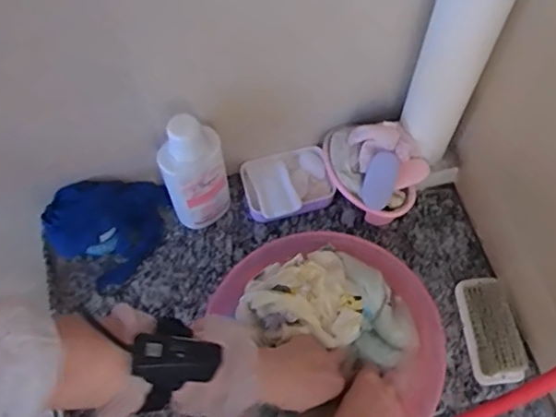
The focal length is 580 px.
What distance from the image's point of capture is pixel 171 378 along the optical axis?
484mm

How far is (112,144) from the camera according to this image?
2.401 ft

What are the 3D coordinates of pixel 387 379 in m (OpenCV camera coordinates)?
(0.125, 0.196, 0.653)

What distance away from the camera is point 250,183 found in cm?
84.1

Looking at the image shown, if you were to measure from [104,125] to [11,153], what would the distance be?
0.346 feet

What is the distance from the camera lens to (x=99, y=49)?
23.42 inches

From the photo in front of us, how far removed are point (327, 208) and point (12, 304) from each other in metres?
0.511

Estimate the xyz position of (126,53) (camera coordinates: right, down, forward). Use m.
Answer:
(-0.159, -0.163, 0.617)

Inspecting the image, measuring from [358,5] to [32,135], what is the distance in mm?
407

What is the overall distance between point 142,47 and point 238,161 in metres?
0.248

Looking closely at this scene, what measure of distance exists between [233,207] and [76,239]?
0.717ft

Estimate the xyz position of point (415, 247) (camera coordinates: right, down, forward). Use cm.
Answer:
(19.9, 5.7, 82.7)

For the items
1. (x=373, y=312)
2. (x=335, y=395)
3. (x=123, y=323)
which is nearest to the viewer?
(x=123, y=323)

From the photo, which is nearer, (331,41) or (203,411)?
(203,411)

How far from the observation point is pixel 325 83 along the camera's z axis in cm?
76.9

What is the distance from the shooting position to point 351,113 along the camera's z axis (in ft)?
2.652

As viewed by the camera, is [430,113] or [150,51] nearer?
[150,51]

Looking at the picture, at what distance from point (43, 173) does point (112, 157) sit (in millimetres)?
84

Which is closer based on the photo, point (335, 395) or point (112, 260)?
point (335, 395)

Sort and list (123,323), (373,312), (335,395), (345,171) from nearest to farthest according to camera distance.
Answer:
(123,323)
(335,395)
(373,312)
(345,171)

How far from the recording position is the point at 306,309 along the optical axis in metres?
0.656

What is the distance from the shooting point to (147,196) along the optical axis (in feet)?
2.657

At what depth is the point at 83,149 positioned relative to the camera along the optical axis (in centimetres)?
71.8
